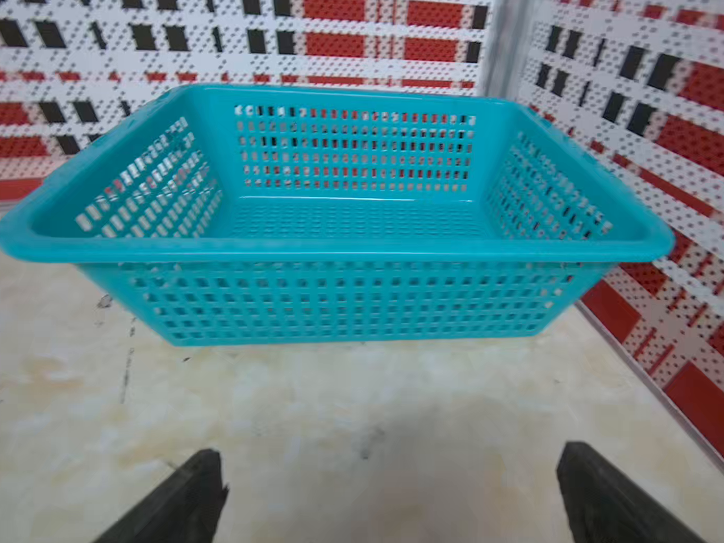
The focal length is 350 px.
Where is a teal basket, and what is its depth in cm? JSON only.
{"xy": [318, 251], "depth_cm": 17.6}
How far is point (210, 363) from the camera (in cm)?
24.4
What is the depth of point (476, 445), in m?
0.217
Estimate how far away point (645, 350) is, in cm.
31.2
